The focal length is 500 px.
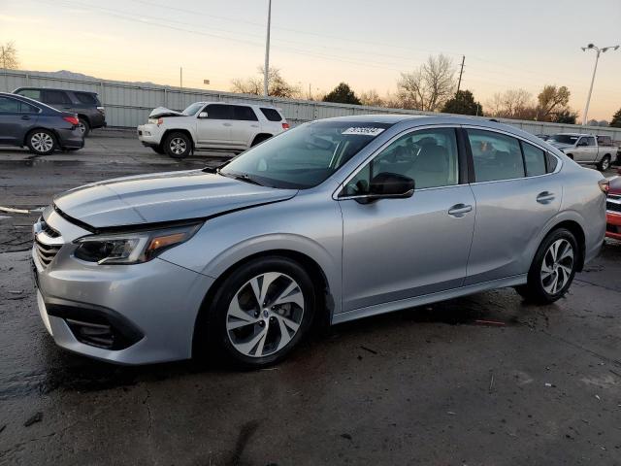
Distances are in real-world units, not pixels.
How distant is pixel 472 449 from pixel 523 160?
2714 mm

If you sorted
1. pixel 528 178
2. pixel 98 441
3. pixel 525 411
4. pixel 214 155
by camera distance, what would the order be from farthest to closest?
1. pixel 214 155
2. pixel 528 178
3. pixel 525 411
4. pixel 98 441

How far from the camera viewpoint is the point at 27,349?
10.2ft

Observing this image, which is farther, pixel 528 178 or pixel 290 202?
pixel 528 178

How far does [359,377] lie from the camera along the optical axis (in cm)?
309

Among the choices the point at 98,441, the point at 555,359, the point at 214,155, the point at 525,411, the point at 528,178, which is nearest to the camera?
the point at 98,441

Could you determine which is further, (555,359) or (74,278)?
(555,359)

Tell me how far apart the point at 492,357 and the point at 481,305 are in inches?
42.8

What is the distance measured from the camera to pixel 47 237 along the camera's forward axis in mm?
2928

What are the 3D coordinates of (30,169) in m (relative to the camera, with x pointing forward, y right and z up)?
(10.98, -6.15, 1.40)

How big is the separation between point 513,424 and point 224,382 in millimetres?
1618

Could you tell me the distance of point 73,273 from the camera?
262 centimetres

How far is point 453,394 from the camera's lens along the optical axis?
296 cm

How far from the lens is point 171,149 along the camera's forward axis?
15516 mm

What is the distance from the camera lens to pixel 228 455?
90.7 inches

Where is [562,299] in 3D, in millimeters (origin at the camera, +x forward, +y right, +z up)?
(4836, 2438, -644)

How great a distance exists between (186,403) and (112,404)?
382 millimetres

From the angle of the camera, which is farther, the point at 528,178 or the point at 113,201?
the point at 528,178

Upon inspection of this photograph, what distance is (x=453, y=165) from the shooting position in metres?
3.84

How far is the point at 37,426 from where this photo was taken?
2.41 metres

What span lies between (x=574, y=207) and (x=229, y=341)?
132 inches

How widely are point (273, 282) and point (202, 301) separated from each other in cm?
45

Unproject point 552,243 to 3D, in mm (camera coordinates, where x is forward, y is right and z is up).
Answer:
(4395, 2130, -90)
